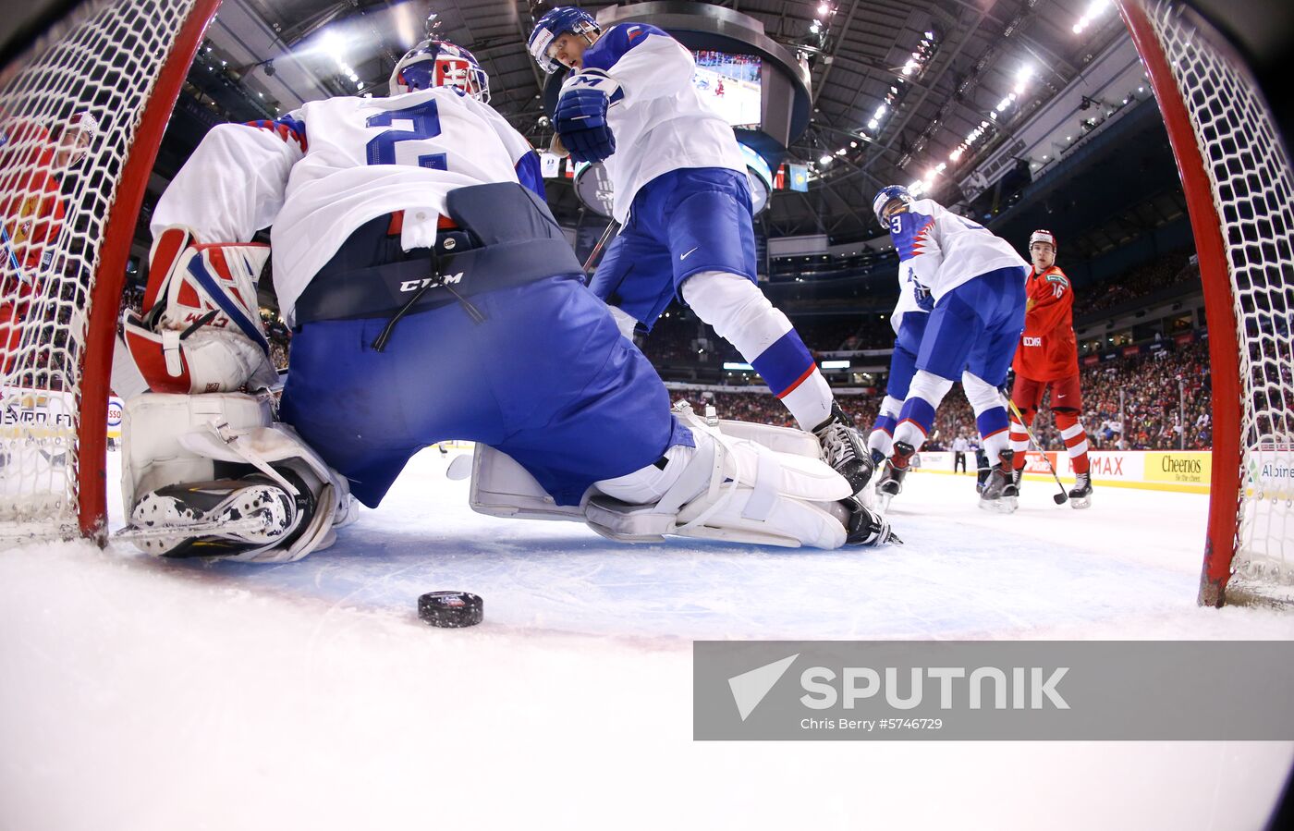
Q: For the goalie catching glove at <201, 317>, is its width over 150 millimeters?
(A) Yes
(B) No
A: A
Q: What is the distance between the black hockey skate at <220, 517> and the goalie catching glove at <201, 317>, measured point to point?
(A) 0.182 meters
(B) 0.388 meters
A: B
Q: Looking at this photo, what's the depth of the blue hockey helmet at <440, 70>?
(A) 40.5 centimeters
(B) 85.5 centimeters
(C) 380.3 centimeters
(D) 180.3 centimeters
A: D
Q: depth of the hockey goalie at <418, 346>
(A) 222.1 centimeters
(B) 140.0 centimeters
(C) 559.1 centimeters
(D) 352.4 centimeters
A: B
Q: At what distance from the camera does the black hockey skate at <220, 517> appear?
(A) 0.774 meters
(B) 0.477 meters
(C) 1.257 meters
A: C
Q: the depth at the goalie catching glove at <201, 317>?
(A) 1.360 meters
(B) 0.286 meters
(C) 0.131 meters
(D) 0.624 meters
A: A
